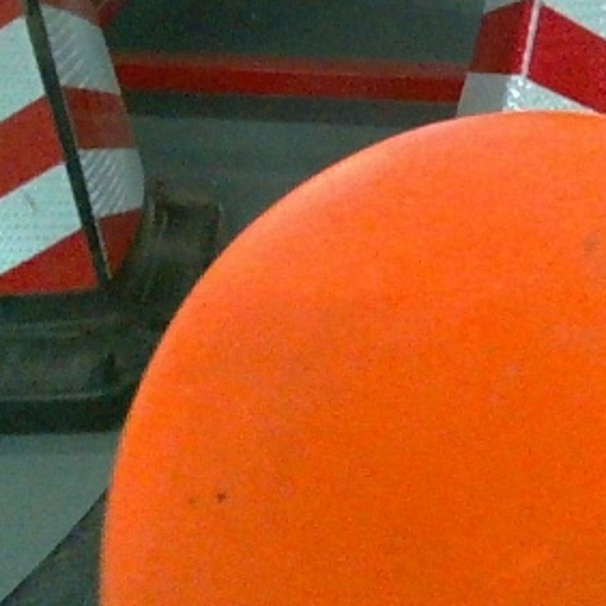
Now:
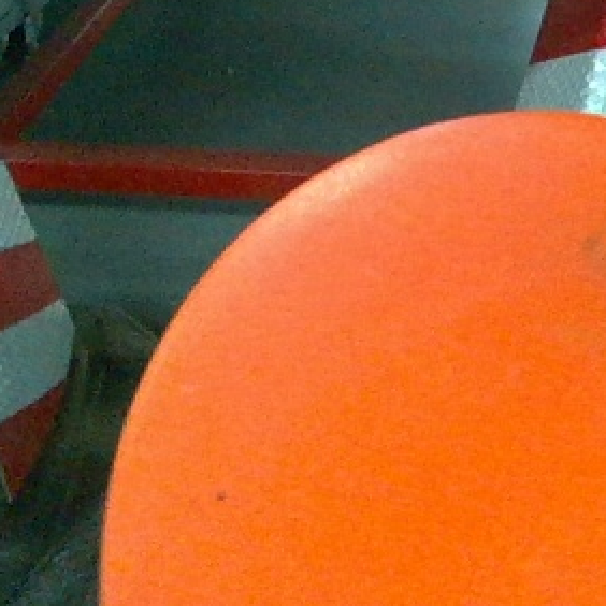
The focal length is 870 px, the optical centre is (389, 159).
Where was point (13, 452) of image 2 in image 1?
[111, 244]
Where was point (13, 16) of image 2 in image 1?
out of view
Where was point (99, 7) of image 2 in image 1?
out of view
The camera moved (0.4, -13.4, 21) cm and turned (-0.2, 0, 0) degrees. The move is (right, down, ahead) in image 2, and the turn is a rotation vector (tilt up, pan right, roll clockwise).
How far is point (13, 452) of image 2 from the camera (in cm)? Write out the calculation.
In image 1: (111, 244)
Lens distortion: small
Without the rotation = (111, 244) rotated by (0.2, 0, 0) degrees = (111, 241)
Shift in y = 241 - 452 = -211 px
Pixels from centre = 241 - 159 = 82 px
Depth = (focal length × move down - pixels from centre × move ahead) / shift = (870 × (-13.4) - 82 × 21) / (-211) = (-11658 - 1722) / (-211) = -13380 / (-211) = 63.4 cm
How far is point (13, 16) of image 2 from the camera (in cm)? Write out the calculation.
In image 1: out of view, so can't triangulate
Estimated depth ≈ 134.4 cm
